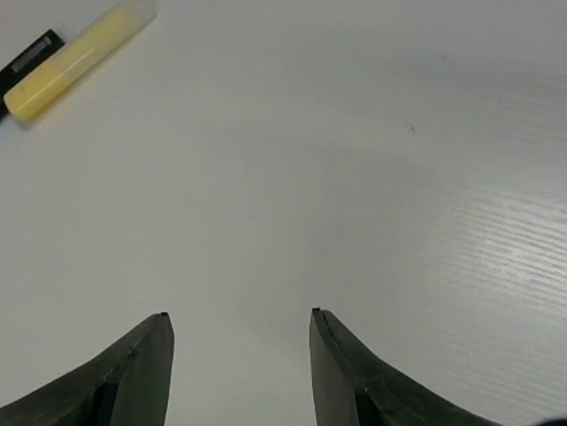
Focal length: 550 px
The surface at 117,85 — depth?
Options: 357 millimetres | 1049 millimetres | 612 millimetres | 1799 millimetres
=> 357 millimetres
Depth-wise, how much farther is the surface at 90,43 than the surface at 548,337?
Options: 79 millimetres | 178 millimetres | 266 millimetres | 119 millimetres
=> 119 millimetres
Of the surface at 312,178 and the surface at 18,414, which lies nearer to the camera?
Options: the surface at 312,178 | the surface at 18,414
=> the surface at 18,414
